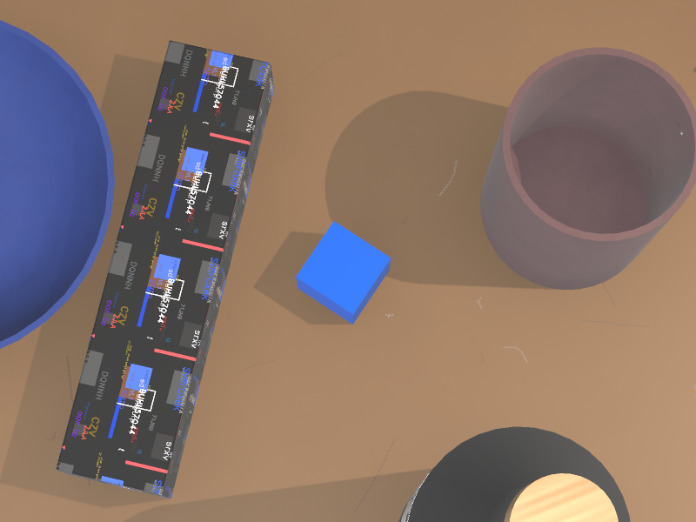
What is the depth value of the box located at <168, 271>? Give it in cm. Tell me briefly.
That's 73.0 centimetres.
How far is the cube located at <343, 272> from me, looking through this camera? Give it in cm. Tell me briefly.
The cube located at <343, 272> sits about 73.9 centimetres away.
How far away does point <65, 275> sit from the point where this was shot? Give it in cm. Tell me briefly.
Looks like 74.4 centimetres.
Estimate how far from the lens point <143, 312> is. Give it in cm. Tell me briefly.
Looks like 72.6 centimetres.
Looking at this photo, what's the depth of point <175, 250>? Give it in cm. Tell me briefly.
It's about 73.1 centimetres away.
Tell me how far into the scene point <487, 10> sits, measured from the camera. Give it in cm. Tell me briefly.
It's roughly 79.4 centimetres from the lens.
the camera and point <103, 128> more than 33 centimetres apart?
Yes.
At what distance from the camera does point <215, 464> appear? Give it in cm. Tell me briefly.
Roughly 75.4 centimetres from the viewpoint.
